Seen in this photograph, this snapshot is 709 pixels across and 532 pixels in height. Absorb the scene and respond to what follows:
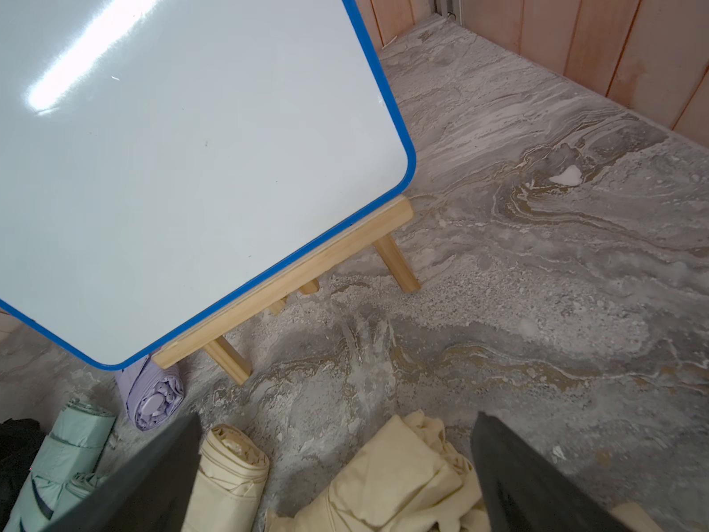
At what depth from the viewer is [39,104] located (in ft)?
0.498

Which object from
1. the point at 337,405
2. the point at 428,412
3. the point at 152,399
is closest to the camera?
the point at 428,412

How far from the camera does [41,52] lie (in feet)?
0.465

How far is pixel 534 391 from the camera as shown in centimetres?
20.5

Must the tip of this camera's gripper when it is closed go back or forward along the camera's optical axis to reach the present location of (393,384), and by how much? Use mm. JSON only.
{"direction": "forward", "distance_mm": 144}

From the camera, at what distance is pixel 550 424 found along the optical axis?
19.5 centimetres

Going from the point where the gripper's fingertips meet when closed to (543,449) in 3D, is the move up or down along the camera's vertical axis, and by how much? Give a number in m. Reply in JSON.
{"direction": "down", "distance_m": 0.056}

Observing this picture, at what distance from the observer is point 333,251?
0.689 feet

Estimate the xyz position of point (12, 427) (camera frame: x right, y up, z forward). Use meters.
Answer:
(-0.400, -0.176, 0.325)

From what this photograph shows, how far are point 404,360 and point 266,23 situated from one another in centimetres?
22.7

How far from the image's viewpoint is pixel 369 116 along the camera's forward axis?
17.9cm

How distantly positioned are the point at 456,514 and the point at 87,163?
26.9cm

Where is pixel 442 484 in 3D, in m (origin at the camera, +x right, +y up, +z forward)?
(0.043, -0.102, 0.153)

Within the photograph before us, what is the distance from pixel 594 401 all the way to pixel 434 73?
36.3 cm

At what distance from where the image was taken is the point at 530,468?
71 mm

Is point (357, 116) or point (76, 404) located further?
point (76, 404)

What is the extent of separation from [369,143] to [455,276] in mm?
131

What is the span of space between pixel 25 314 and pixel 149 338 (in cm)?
8.7

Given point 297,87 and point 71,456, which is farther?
point 71,456

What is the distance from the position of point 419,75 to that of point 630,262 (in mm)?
310

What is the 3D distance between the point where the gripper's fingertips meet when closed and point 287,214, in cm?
14.2

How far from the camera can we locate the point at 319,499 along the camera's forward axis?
0.185 metres

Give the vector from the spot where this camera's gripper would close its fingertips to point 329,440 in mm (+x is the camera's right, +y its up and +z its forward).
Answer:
(-17, -81, 145)

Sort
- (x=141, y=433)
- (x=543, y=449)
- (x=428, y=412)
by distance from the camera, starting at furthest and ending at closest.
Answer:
1. (x=141, y=433)
2. (x=428, y=412)
3. (x=543, y=449)

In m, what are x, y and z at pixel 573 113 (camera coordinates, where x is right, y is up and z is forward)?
(0.201, 0.131, 0.284)

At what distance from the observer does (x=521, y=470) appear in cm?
7.3

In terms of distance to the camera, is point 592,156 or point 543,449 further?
point 592,156
